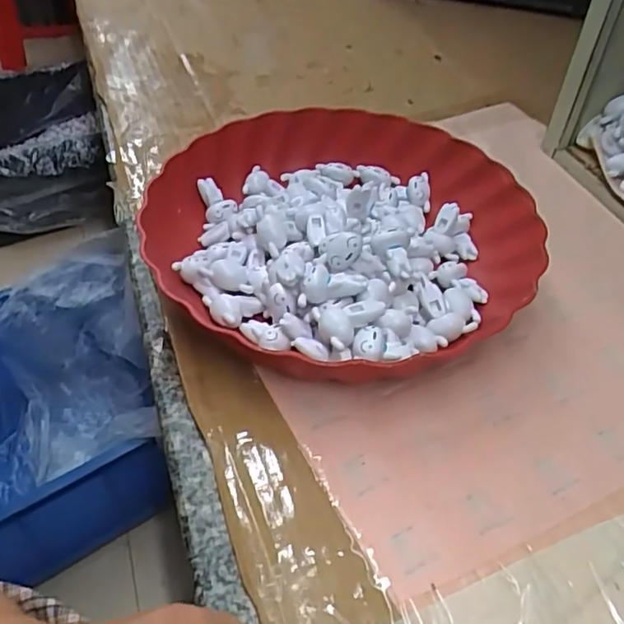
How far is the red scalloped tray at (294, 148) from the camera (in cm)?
39.3
